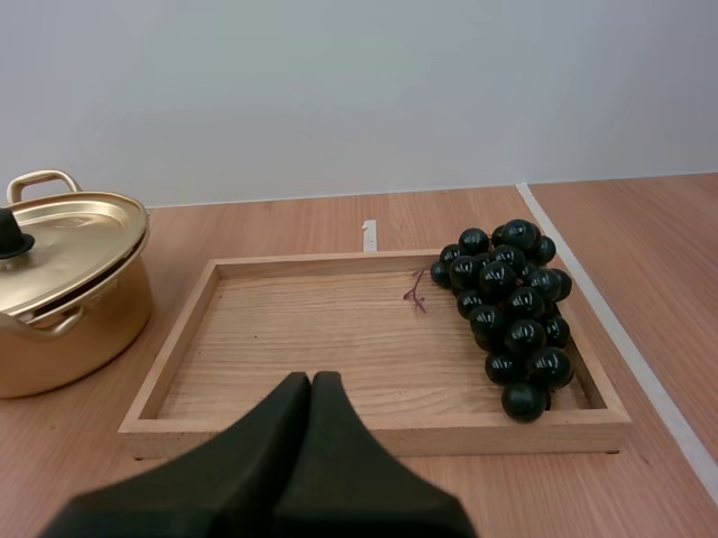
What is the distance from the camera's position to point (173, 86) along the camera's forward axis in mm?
418

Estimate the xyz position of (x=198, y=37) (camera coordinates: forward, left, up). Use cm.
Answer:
(39.1, 14.9, 21.3)

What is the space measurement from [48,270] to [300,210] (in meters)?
0.24

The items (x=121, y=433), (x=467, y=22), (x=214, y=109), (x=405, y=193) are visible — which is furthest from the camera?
(x=405, y=193)

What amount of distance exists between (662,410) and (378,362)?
16.2cm

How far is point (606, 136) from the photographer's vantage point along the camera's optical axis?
17.37 inches

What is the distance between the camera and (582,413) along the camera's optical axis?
217 millimetres

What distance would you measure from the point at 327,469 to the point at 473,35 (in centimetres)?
41.7

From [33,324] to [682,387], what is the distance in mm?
373

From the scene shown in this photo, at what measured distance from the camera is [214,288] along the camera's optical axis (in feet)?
1.13

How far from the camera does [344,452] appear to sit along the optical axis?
0.234 ft

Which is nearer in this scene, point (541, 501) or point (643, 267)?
point (541, 501)

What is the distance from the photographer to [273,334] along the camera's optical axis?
0.995 ft

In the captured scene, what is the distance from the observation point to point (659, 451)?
0.731 feet

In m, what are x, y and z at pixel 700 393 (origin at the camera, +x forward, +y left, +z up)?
(0.247, -0.193, -0.070)

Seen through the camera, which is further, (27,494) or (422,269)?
(422,269)

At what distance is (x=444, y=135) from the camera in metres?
0.44
